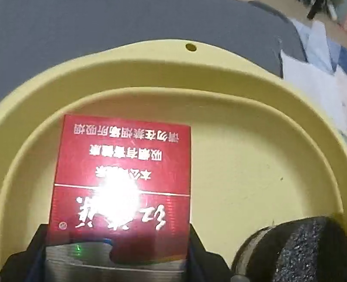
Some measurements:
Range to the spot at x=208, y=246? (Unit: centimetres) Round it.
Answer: 14 cm
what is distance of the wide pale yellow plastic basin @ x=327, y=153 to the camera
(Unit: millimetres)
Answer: 168 mm
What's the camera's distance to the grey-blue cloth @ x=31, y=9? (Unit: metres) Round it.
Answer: 0.19 m
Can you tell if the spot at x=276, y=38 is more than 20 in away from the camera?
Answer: No
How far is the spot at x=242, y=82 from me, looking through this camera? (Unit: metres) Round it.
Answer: 0.17 m
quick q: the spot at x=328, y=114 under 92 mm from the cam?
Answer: No
